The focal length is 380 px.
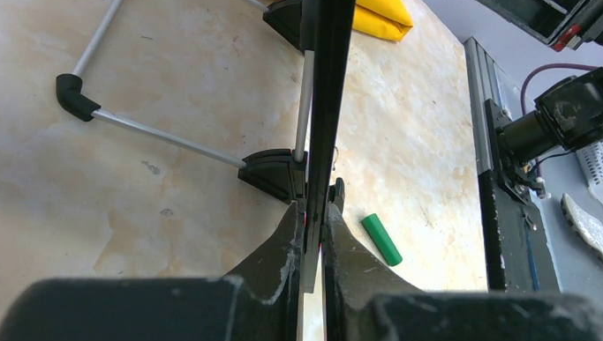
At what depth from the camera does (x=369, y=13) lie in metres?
0.427

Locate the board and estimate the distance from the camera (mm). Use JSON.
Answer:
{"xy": [330, 85], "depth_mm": 82}

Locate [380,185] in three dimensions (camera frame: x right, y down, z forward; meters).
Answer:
(0.067, 0.013, 0.323)

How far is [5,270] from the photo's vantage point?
0.143 metres

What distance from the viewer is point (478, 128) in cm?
54.9

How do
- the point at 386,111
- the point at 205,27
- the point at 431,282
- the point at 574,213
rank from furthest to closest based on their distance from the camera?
the point at 574,213, the point at 386,111, the point at 431,282, the point at 205,27

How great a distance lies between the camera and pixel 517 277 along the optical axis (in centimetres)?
40.0

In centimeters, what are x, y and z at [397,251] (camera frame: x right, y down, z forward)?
(7.2, 6.1, 28.4)

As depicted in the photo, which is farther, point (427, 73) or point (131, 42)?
point (427, 73)

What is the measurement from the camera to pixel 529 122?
20.38 inches

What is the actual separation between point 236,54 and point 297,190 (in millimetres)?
122

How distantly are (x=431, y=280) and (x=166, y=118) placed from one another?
0.776ft

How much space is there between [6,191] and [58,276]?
40 millimetres

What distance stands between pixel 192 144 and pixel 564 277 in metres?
0.505

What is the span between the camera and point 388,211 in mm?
314

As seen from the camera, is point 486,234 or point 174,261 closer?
point 174,261

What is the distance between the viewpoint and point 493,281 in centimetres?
38.2

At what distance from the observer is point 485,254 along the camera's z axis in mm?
386
